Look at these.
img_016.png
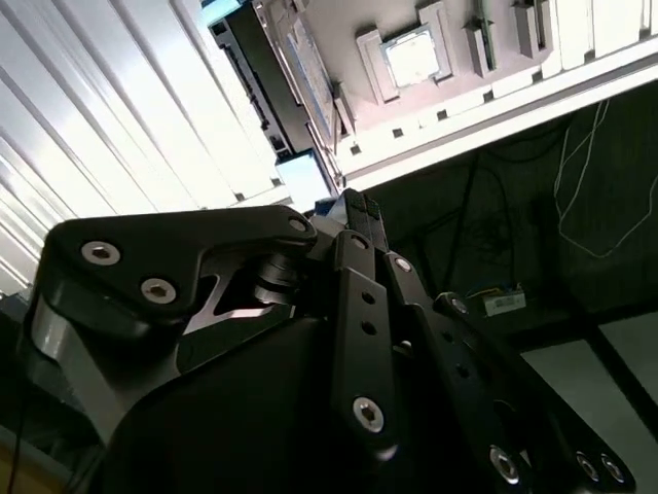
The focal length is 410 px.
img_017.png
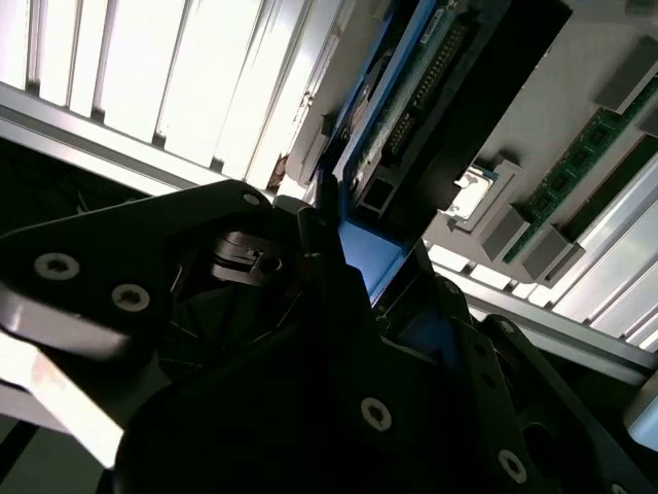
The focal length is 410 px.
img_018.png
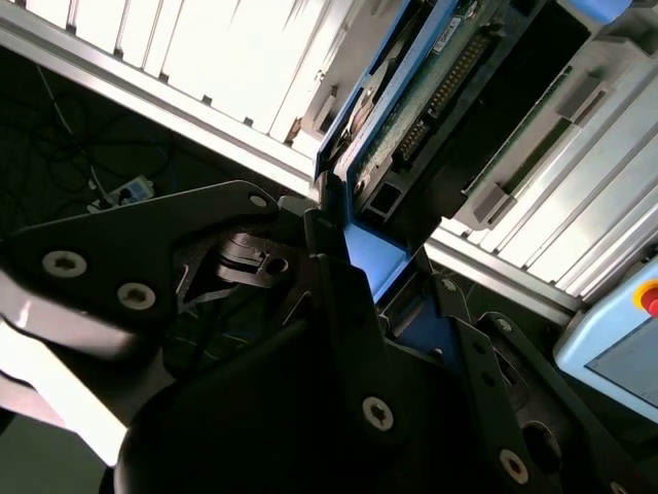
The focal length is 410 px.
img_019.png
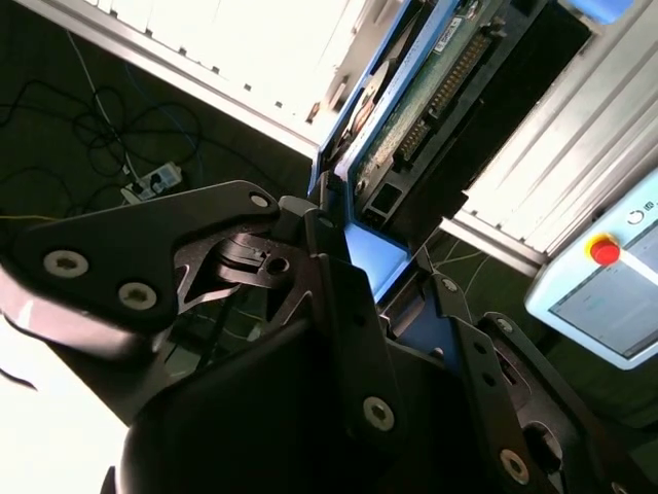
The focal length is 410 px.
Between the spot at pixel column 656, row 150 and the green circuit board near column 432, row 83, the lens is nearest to the green circuit board near column 432, row 83.
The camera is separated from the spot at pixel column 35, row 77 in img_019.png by 1279 millimeters.
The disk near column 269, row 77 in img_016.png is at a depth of 181 millimeters.
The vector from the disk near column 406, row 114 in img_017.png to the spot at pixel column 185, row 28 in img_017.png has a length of 189 millimeters.
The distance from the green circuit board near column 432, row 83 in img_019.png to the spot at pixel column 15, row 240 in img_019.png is 110 millimeters.
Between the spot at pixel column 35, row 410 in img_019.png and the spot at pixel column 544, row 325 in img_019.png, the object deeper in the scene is the spot at pixel column 544, row 325 in img_019.png.
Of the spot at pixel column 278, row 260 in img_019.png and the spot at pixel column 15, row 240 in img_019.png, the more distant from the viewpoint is the spot at pixel column 278, row 260 in img_019.png.
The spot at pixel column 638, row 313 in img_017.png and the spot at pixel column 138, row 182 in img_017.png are 399 millimeters apart.
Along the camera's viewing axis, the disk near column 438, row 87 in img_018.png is 115 millimeters out.
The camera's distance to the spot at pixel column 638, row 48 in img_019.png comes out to 417 millimeters.
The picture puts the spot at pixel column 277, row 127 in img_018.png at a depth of 363 millimeters.
